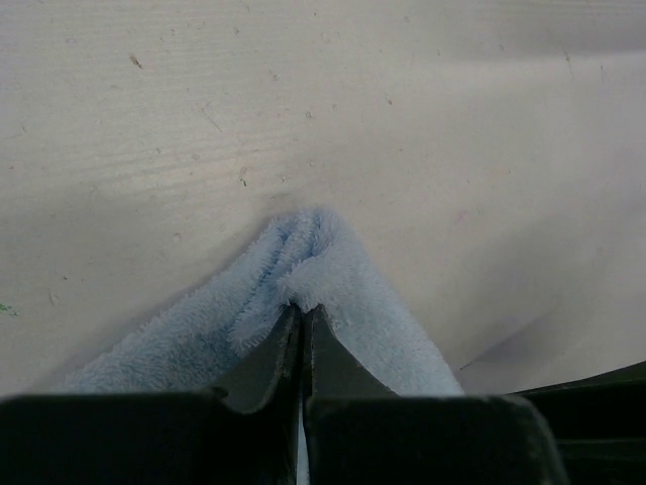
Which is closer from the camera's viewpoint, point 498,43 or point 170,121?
point 170,121

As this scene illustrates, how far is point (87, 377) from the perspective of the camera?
0.126m

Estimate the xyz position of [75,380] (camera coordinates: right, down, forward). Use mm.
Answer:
(-82, 43, 125)

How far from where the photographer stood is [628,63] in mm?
291

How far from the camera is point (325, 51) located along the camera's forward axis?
0.547ft

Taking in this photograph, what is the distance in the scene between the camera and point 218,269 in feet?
0.488

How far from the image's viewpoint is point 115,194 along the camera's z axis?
13.1 cm

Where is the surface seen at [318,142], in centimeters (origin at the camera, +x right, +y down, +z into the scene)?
(-0.5, -4.4, 16.7)

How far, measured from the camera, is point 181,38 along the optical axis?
0.454 ft

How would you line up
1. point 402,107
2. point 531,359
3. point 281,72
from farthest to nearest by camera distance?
1. point 531,359
2. point 402,107
3. point 281,72

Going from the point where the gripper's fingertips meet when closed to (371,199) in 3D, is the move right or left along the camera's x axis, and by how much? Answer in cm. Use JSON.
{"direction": "right", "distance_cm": 2.8}

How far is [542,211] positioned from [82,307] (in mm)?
251

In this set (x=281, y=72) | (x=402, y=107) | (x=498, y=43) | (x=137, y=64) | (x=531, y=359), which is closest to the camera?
(x=137, y=64)

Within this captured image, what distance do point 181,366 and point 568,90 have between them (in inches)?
11.03

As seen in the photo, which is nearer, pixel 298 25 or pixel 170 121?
pixel 170 121

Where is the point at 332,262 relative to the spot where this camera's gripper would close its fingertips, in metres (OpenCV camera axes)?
(0.009, -0.018, 0.002)

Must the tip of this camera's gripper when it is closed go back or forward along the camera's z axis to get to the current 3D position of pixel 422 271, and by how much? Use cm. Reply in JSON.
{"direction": "forward", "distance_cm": 5.1}

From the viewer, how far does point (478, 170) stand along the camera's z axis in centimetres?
21.7

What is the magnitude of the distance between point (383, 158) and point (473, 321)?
0.107 m

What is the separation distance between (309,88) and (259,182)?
0.150ft

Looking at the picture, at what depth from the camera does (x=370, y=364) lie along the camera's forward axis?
0.153 meters

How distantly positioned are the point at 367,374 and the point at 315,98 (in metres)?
0.122

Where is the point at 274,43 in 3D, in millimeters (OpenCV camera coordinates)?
(-22, -80, 155)

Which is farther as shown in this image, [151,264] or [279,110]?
[279,110]

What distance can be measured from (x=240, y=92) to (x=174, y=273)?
0.072 m

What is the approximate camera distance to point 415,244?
0.644ft

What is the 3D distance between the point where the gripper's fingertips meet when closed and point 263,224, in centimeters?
3.8
